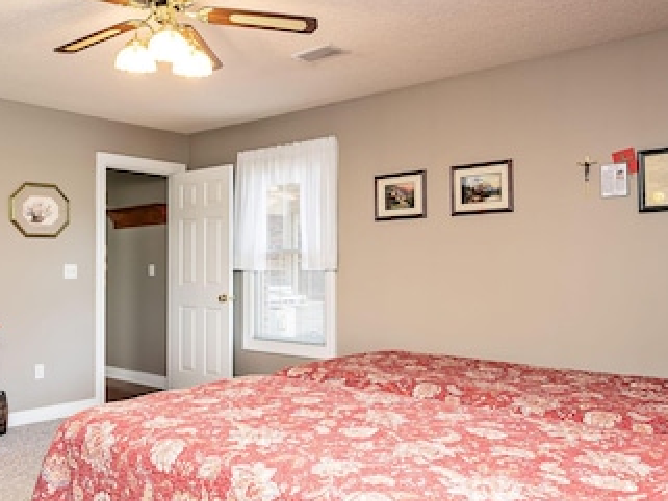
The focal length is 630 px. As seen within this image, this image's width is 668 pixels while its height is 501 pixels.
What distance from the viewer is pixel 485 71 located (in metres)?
4.17

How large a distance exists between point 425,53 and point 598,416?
2.31 metres

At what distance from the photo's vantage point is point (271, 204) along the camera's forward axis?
17.2 ft

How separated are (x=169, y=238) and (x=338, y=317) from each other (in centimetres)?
196

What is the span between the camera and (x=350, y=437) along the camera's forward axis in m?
1.87

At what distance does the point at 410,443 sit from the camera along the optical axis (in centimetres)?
181

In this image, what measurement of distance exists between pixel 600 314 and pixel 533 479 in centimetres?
244

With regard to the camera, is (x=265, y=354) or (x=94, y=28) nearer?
(x=94, y=28)

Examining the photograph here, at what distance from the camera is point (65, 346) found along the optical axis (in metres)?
4.87

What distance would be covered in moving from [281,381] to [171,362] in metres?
3.25

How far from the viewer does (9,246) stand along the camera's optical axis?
452 centimetres

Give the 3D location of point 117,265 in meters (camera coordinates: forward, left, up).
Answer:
(6.89, 2.47, -0.17)

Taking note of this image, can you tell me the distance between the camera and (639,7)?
3252 mm

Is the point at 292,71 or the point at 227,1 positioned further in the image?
the point at 292,71

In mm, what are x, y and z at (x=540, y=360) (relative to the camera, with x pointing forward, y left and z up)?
(3925, -1201, -660)

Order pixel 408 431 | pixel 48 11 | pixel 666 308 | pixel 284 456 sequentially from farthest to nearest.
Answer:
pixel 666 308 → pixel 48 11 → pixel 408 431 → pixel 284 456

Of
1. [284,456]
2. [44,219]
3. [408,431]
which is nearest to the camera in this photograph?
[284,456]

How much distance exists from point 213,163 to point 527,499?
4.76 meters

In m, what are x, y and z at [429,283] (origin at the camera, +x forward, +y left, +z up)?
(4.39, -0.63, -0.23)

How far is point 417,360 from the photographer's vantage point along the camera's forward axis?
3.40m

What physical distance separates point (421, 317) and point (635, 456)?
8.64 ft

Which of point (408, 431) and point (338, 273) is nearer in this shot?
point (408, 431)

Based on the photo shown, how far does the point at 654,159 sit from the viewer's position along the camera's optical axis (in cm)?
361
